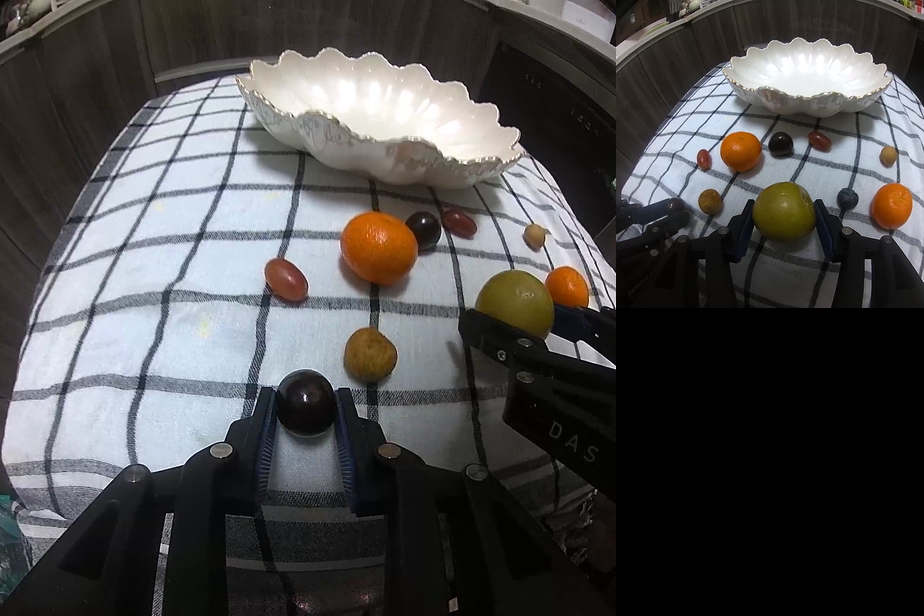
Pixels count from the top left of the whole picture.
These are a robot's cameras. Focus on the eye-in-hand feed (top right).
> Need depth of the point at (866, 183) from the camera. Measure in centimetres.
approximately 12.9 cm
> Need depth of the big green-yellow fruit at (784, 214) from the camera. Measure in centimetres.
approximately 7.9 cm
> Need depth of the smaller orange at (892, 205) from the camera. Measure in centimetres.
approximately 8.4 cm
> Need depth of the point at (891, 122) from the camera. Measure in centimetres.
approximately 16.7 cm
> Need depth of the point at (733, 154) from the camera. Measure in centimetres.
approximately 14.2 cm
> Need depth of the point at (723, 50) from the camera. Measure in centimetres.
approximately 76.3 cm
